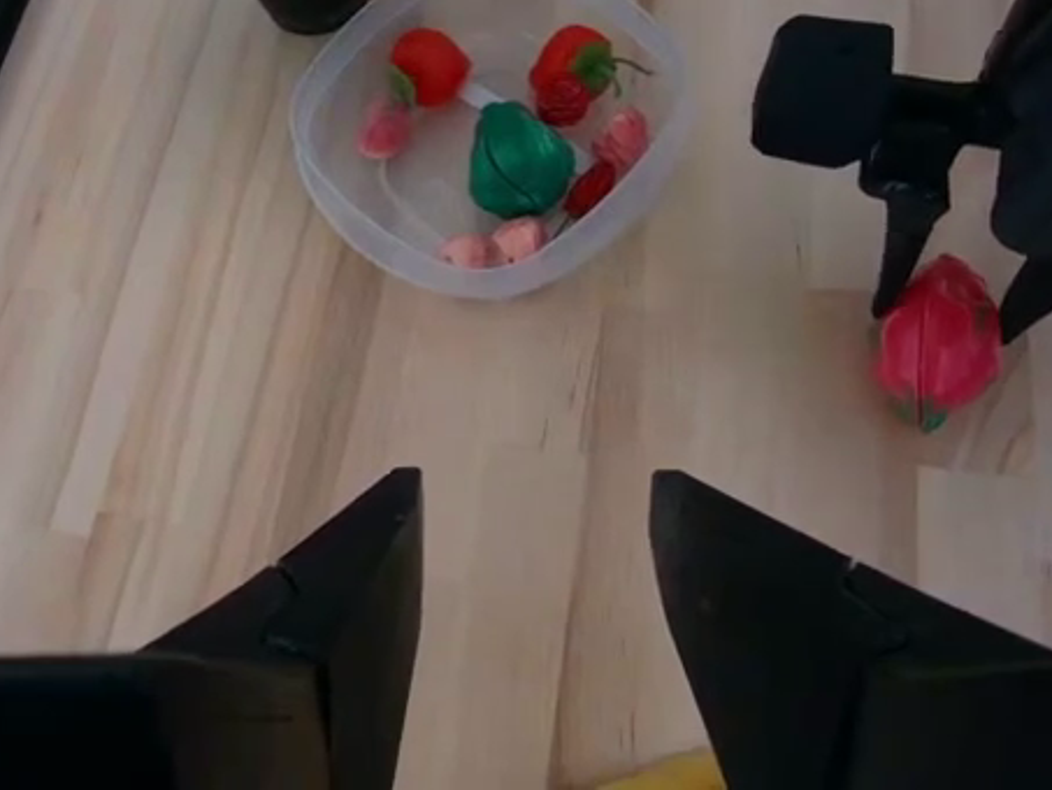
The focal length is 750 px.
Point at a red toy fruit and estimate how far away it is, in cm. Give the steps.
Location: (937, 368)
Edge pixels: (888, 394), (988, 294)
Span in pixels = √((988 - 888)² + (394 - 294)²) = 141 px
Physical span ≈ 5.5 cm
Distance = focal length · physical span / span in pixels = 750 · 5.5 / 141 = 29.3 cm
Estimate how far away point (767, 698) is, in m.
0.074
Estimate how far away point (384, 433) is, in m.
0.358
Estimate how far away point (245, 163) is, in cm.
41.8
